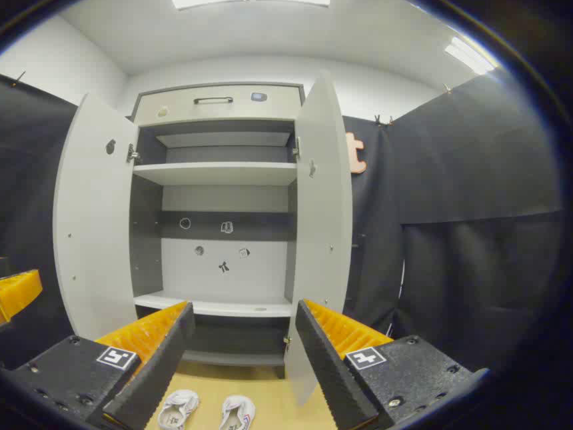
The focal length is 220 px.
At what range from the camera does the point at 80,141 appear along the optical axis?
25.3cm

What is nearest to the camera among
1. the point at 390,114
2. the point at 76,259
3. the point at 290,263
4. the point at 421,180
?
the point at 76,259

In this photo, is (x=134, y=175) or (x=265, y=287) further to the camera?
(x=265, y=287)

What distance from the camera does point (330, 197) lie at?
1.070 ft

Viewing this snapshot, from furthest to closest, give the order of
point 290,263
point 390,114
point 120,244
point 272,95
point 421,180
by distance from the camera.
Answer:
point 390,114 → point 421,180 → point 290,263 → point 272,95 → point 120,244

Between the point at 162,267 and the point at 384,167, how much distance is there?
4.151 ft

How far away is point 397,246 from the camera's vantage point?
111.1cm

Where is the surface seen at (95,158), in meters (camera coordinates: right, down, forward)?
(-0.409, -0.153, 0.314)

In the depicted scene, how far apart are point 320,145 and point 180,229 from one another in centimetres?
57.0

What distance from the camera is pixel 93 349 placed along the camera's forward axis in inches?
1.74

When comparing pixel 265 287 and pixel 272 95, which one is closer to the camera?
pixel 272 95

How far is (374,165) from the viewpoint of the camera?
1.14 meters

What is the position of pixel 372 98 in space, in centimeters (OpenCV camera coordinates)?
(68.5, -95.5, 126.5)

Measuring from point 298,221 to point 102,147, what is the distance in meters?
0.52

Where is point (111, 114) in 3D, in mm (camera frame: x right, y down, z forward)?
(-414, -301, 340)

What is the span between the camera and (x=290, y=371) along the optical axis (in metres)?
0.44

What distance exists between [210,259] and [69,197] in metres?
0.52

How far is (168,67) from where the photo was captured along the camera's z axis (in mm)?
1251

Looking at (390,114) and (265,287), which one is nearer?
(265,287)

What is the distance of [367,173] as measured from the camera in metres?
1.13

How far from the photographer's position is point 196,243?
2.250 feet

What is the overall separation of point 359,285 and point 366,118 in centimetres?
114.9

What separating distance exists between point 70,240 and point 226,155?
62.2 centimetres
